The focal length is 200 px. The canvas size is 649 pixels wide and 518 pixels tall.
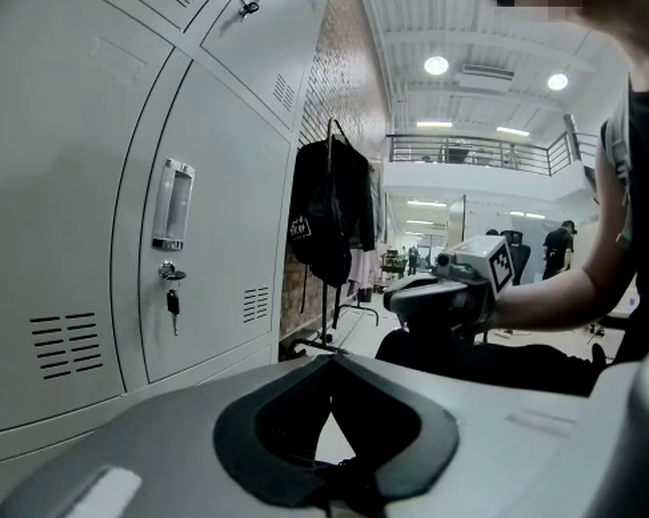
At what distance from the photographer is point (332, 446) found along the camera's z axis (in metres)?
0.648

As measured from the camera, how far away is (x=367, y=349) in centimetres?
177.5

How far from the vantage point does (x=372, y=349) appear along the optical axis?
1.783 meters

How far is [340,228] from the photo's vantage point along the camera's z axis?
2.795ft
